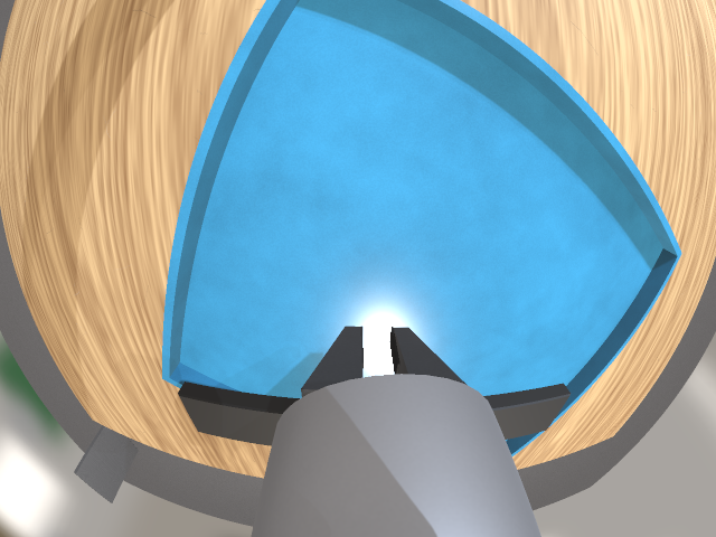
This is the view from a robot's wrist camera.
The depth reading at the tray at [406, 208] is 12.2 cm.
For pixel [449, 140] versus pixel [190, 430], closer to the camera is pixel [449, 140].
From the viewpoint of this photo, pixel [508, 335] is 15.2 cm away.
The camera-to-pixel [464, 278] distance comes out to 13.6 cm.
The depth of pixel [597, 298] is 14.3 cm.
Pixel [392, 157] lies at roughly 11.3 cm from the camera.
